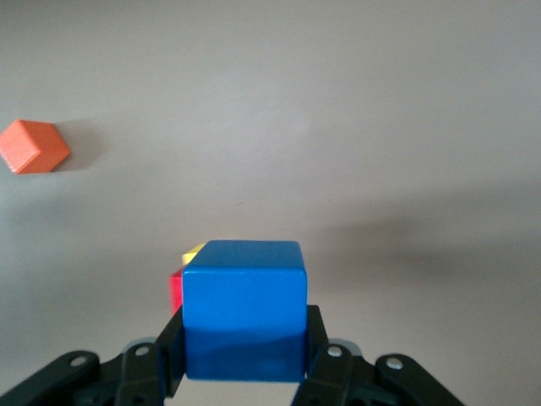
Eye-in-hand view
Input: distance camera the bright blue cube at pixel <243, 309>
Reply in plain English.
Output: Seen from the camera, the bright blue cube at pixel <243, 309> lies at a depth of 12.9 cm.
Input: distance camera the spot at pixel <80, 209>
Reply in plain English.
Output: Seen from the camera, the spot at pixel <80, 209> lies at a depth of 44.8 cm.
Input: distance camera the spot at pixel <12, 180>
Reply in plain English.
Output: Seen from the camera, the spot at pixel <12, 180> lies at a depth of 46.4 cm.
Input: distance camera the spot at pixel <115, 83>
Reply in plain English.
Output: Seen from the camera, the spot at pixel <115, 83> lies at a depth of 41.2 cm.
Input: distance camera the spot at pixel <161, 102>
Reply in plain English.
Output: Seen from the camera, the spot at pixel <161, 102> lies at a depth of 40.3 cm.
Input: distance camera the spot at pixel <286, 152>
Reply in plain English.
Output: Seen from the camera, the spot at pixel <286, 152> lies at a depth of 38.1 cm.
